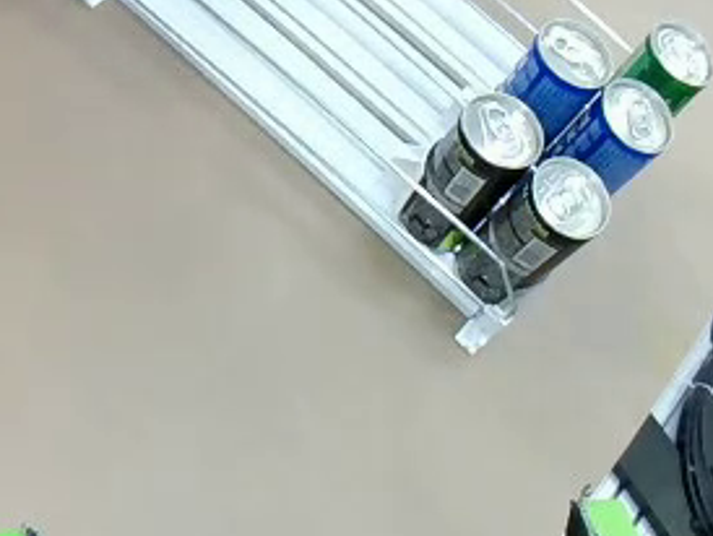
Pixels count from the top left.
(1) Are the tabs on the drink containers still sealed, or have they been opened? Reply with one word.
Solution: Sealed
(2) Estimate depth: the point at x=474, y=115.
Solution: Somewhere near 54.4 centimetres.
(3) What's the depth of the tabletop at x=58, y=292 in this frame?
Solution: That's 55.3 centimetres.
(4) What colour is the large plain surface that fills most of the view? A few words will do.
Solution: Beige or light tan
(5) Would you say the point at x=66, y=118 or the point at x=657, y=222 is farther from the camera?
Solution: Farther: the point at x=657, y=222
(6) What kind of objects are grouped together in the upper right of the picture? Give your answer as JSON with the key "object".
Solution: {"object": "drink cans"}
